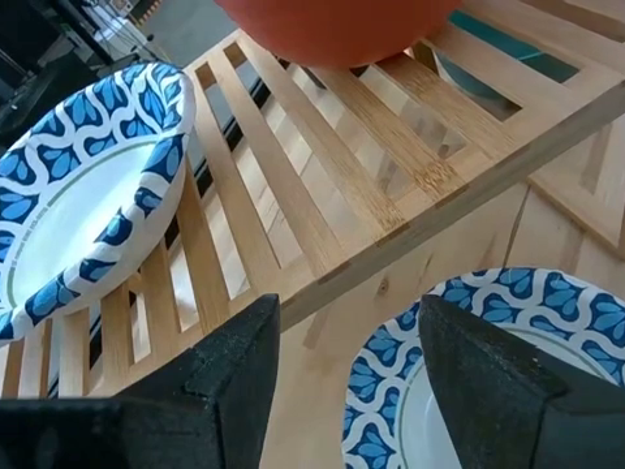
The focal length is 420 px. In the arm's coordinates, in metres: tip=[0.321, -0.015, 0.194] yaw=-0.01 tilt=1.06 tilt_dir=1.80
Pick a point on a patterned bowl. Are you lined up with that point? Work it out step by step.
Patterned bowl: at (57, 227)
Spot straight below the gripper: (391, 365)
Gap right in the image: about -0.205 m
Gap up in the image: about 0.122 m
Image right, in the arm's axes = (cos(yaw), sin(yaw)) = (cos(-0.01), sin(-0.01)) = (1.000, -0.010)
Image up, in the arm's axes = (-sin(yaw), cos(yaw)) = (0.010, 1.000)
Move = gap right * image right + gap up * image up = -0.205 * (1.000, -0.010) + 0.122 * (0.010, 1.000) = (-0.204, 0.124) m
Target = tip + move = (0.321, -0.015) + (-0.204, 0.124) = (0.117, 0.109) m
Distance to move = sqrt((-0.204)^2 + 0.124^2) = 0.239 m
Lined up (within 0.02 m)? 0.239 >= 0.02, so no
